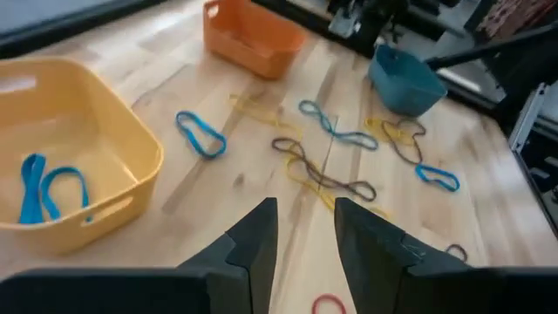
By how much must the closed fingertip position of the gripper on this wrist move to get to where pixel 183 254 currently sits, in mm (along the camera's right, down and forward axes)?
(-89, 57, 116)

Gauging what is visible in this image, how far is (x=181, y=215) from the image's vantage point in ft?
0.81

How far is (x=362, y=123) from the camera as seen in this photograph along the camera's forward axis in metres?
0.45

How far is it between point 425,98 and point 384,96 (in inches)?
2.58

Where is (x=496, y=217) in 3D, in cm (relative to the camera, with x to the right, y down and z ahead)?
(30.6, 8.2, 39.7)

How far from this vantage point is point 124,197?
18.5 cm

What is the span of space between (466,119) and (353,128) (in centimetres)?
33.1

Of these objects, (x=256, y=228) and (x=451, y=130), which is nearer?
(x=256, y=228)

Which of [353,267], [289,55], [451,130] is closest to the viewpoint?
[353,267]

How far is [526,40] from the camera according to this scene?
21.19 inches

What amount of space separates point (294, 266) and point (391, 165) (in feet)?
0.73

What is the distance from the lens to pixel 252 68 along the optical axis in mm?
427

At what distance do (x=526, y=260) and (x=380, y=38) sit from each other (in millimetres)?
500

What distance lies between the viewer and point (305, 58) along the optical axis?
0.53 m

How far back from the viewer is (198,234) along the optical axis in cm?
24.1

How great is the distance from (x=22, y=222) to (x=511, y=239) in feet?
1.72

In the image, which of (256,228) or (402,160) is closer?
(256,228)

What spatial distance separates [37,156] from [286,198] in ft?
0.72

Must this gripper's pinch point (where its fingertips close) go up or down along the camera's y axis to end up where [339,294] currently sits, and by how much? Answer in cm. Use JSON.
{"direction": "down", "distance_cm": 9.9}

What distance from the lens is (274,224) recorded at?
8.6 centimetres

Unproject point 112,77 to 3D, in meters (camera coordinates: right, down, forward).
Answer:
(-0.201, -0.098, 0.333)

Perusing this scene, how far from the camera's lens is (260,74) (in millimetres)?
432

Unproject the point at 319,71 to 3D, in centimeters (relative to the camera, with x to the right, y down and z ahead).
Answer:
(7.0, -16.2, 51.8)

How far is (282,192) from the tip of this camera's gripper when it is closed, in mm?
192

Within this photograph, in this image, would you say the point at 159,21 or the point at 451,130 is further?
the point at 451,130

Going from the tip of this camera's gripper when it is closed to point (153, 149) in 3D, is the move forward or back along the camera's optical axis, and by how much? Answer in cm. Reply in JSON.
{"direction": "forward", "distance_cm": 10.9}

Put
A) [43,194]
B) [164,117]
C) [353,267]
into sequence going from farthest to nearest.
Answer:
[164,117]
[43,194]
[353,267]
